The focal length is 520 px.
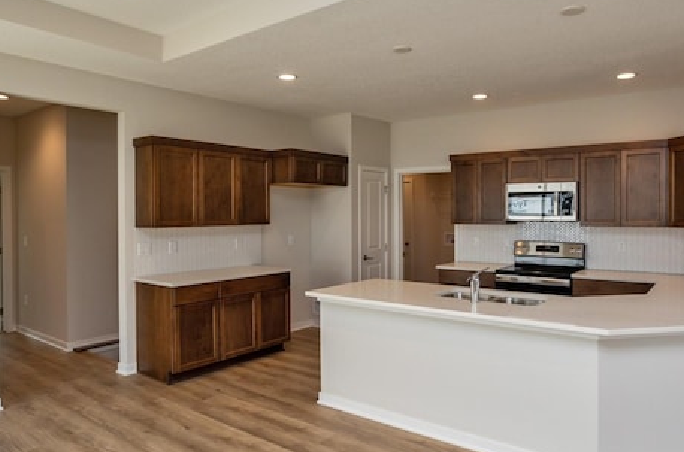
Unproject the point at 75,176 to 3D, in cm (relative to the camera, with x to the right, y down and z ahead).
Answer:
(-282, -52, 576)

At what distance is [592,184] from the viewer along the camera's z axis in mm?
4886

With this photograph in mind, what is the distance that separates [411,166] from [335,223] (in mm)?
1238

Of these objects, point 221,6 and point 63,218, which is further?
point 63,218

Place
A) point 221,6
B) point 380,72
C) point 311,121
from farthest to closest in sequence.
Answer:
point 311,121 > point 380,72 > point 221,6

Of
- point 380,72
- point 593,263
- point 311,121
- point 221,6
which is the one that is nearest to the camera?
point 221,6

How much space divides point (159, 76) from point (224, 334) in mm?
2343

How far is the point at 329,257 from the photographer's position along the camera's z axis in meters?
6.35

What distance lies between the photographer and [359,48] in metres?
3.69

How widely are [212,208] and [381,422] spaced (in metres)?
2.62

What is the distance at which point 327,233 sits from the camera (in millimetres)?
6383

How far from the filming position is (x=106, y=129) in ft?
19.7

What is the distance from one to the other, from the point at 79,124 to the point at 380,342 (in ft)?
13.7

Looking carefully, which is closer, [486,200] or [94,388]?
[94,388]

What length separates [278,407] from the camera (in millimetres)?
3892

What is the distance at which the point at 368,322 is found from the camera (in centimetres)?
364

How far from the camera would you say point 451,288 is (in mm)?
3871

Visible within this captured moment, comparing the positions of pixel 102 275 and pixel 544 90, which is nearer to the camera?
pixel 544 90

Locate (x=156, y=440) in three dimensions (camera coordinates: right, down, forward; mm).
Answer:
(-1168, 1362, 3396)

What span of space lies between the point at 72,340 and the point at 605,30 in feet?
18.8

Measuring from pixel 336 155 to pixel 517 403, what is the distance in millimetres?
3737

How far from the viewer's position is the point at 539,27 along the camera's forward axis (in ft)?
10.5

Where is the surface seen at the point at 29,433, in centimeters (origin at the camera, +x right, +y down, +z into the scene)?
(-203, 135, 356)
